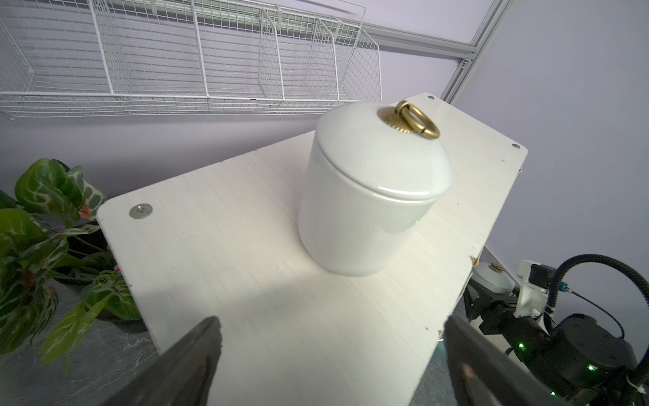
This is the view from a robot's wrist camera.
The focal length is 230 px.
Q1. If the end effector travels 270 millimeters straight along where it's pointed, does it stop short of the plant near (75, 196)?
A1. No

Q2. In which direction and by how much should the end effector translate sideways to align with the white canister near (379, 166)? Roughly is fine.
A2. 2 centimeters to the right, approximately.

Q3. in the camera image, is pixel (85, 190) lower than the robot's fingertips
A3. No.

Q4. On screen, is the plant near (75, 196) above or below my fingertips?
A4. The plant near (75, 196) appears above the fingertips in the 2D image.

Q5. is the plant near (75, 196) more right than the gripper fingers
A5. No

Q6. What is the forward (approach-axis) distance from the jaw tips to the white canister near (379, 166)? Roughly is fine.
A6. Around 3 centimeters forward.

